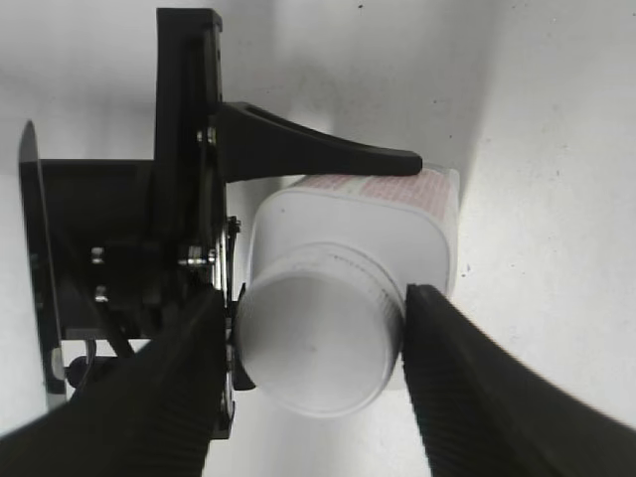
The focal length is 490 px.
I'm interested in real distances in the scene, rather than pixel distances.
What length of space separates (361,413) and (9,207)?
8.52 inches

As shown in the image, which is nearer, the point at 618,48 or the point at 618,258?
the point at 618,48

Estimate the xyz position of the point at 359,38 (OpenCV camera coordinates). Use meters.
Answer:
(0.016, -0.076, 0.205)

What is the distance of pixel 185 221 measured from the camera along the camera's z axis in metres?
0.16

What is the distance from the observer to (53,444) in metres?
0.06

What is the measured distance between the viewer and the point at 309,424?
274mm

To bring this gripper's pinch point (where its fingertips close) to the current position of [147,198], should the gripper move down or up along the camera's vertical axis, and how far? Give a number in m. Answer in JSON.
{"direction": "up", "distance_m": 0.032}

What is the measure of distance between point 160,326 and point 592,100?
178 mm

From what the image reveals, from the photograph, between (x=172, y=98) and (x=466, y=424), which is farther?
(x=172, y=98)

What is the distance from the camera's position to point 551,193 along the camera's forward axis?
0.20 m

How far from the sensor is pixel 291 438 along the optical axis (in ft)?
0.92

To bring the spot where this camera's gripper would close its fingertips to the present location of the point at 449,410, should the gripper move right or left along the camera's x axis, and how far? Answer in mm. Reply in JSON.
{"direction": "right", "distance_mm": 24}

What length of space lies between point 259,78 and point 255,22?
0.02 m

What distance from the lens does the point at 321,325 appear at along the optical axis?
0.11m

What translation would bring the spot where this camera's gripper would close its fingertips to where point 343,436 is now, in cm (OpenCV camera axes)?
(1.4, 9.4, 14.8)

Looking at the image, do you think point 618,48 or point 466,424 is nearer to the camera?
point 466,424

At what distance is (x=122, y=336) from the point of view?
162mm

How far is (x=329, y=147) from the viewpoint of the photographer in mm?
163

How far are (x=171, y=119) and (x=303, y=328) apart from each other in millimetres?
87

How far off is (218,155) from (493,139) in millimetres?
113

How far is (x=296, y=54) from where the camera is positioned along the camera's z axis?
0.22m

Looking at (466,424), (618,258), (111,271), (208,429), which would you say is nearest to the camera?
(466,424)

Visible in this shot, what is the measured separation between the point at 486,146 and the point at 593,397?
124 mm

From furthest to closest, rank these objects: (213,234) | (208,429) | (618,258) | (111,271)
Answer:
(618,258)
(213,234)
(111,271)
(208,429)

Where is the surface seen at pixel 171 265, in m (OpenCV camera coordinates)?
(-0.046, 0.014, 0.150)

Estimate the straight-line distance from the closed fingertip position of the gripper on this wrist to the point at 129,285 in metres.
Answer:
0.06

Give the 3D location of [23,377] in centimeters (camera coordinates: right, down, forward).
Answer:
(-6.0, 3.2, 9.9)
